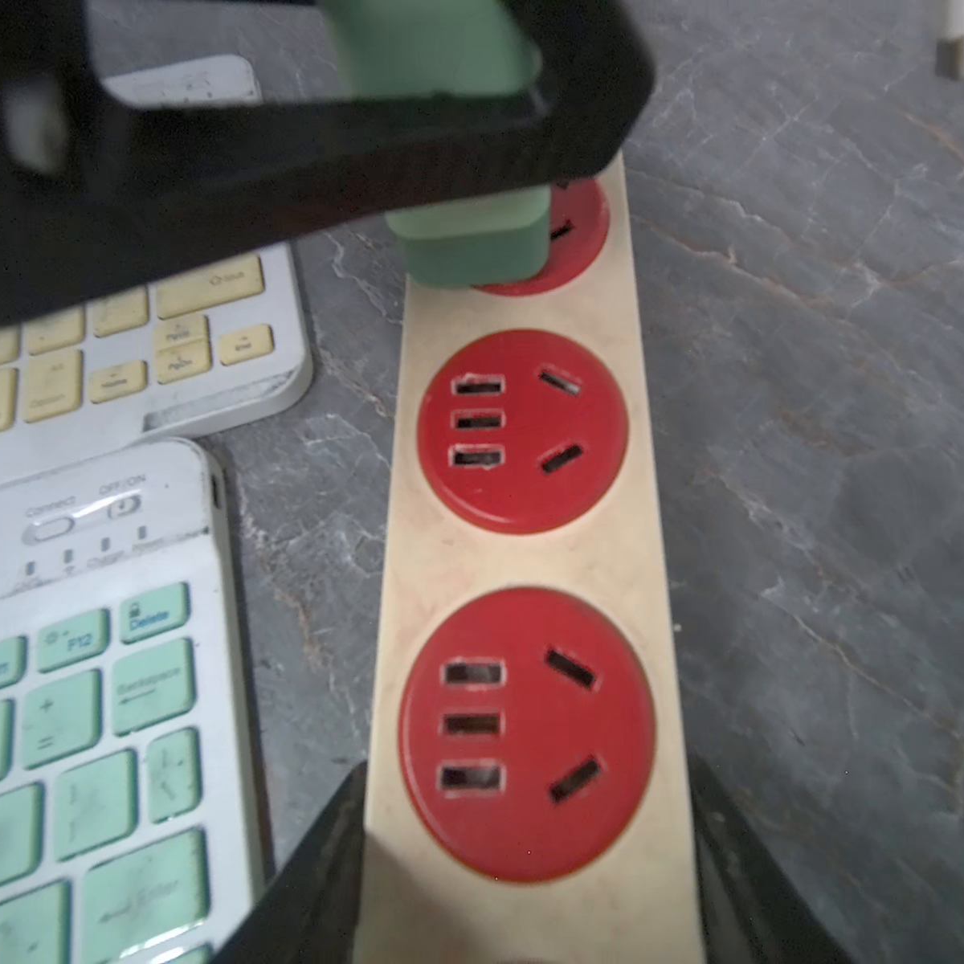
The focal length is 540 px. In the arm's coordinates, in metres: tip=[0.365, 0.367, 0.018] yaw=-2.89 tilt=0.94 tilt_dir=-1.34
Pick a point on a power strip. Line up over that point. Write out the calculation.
Power strip: pixel (615, 908)
Going straight down, the gripper lands at: (530, 787)
Error right in the image ≈ 0.011 m
Error up in the image ≈ -0.013 m
Image right, in the arm's axes = (cos(yaw), sin(yaw)) = (cos(-2.89), sin(-2.89)) = (-0.969, -0.249)
Image up, in the arm's axes = (-sin(yaw), cos(yaw)) = (0.249, -0.969)
Move = error right × image right + error up × image up = 0.011 × (-0.969, -0.249) + (-0.013) × (0.249, -0.969) = (-0.014, 0.010) m
Goal = tip + move = (0.365, 0.367) + (-0.014, 0.010) = (0.351, 0.377) m
Length of the move = √((-0.014)² + 0.010²) = 0.017 m
Lined up before moving (within 0.02 m)? 0.017 < 0.02, so yes
